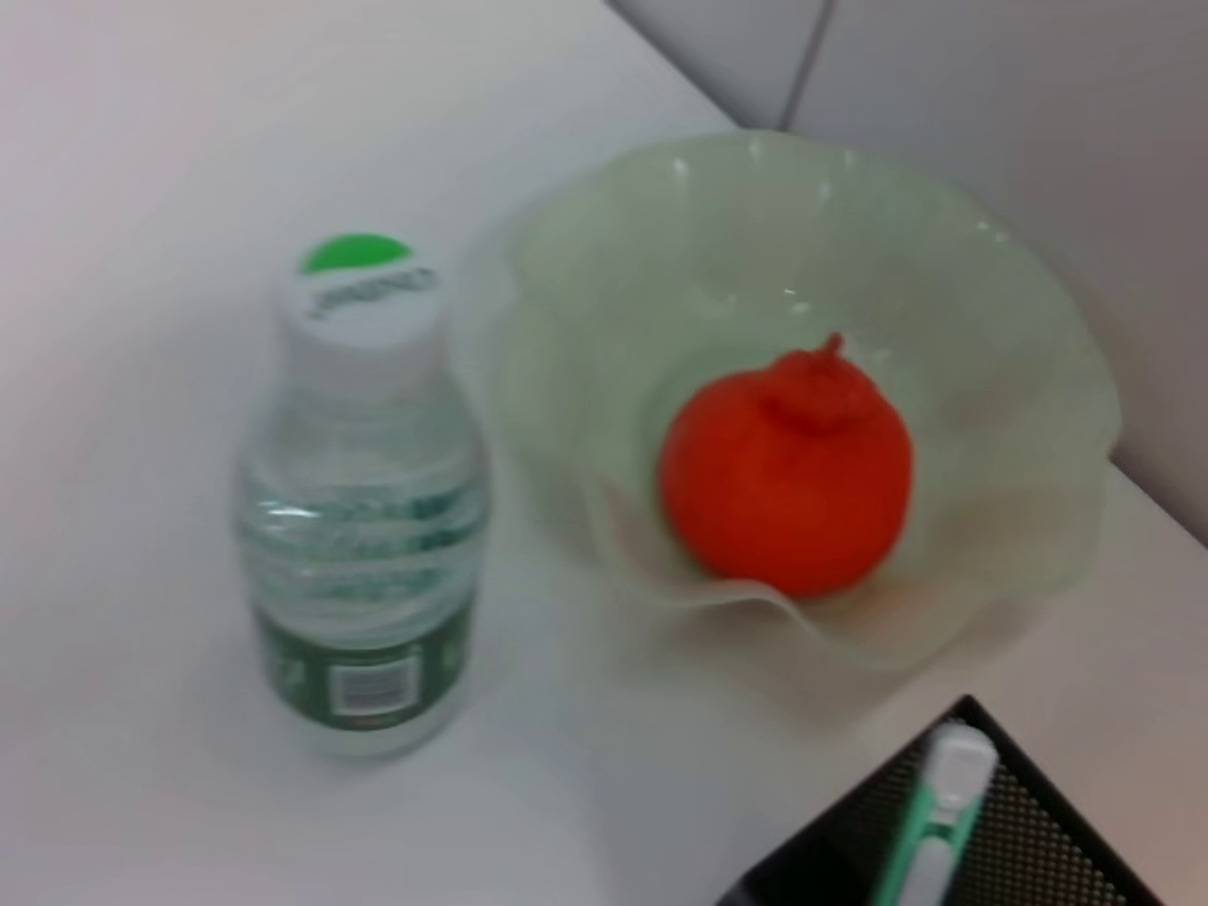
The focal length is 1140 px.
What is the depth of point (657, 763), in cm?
35.2
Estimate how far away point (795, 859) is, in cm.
23.3
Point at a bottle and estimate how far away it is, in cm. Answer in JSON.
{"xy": [363, 463], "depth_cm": 23.1}
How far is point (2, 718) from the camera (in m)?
0.33
